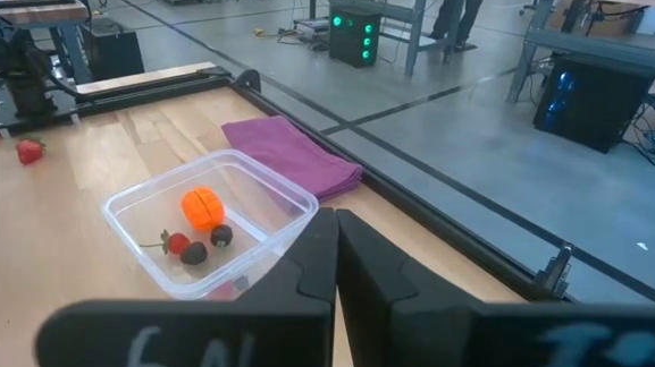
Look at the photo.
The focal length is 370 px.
Can I get the width of the orange ball seen at (202, 206)?
(A) 1.1 cm
(B) 1.7 cm
(C) 4.3 cm
(D) 2.7 cm
(C)
Estimate depth: the orange ball seen at (202, 206).
(A) 155.7 cm
(B) 303.9 cm
(C) 40.8 cm
(D) 79.7 cm
(C)
